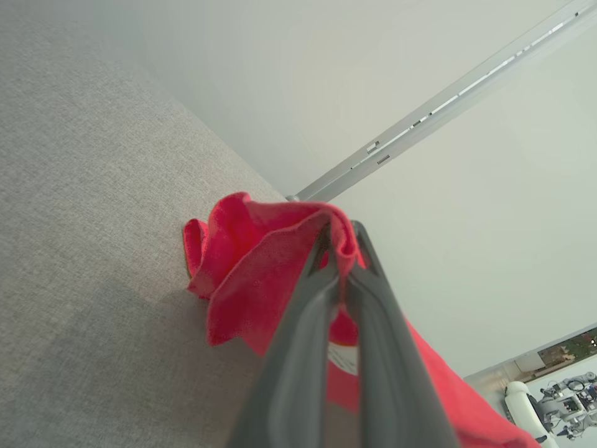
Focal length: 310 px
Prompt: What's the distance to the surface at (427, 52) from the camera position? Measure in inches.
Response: 23.4 in.

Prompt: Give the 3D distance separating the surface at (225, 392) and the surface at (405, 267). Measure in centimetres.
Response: 84.1 cm.

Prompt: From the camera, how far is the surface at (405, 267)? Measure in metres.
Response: 0.960 m.

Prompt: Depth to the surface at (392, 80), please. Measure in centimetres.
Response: 63.4 cm.

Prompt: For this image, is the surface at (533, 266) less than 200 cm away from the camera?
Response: Yep.

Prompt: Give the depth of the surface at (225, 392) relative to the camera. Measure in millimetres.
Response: 222 mm.

